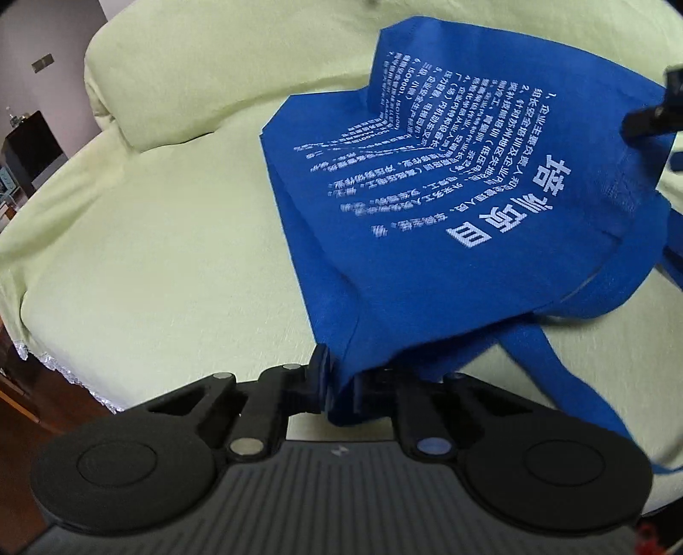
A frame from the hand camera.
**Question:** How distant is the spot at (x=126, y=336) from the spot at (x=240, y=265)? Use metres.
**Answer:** 0.140

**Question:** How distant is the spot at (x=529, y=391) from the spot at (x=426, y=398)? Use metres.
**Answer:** 0.092

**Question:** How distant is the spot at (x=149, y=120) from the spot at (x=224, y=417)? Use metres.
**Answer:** 0.862

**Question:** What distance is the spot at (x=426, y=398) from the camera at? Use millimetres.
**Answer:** 82

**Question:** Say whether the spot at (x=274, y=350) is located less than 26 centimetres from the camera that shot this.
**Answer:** yes

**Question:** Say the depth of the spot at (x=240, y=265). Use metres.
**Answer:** 0.263

